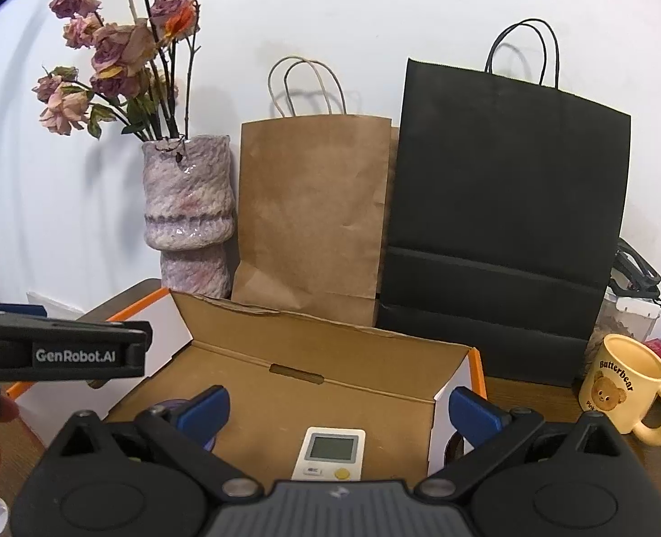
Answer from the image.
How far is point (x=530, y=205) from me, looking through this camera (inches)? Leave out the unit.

11.4

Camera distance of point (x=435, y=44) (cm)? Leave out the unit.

35.4

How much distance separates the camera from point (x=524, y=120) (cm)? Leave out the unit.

26.9

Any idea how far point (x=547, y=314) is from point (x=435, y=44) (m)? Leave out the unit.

0.361

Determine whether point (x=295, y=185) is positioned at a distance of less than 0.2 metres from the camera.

no

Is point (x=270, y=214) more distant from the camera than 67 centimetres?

no

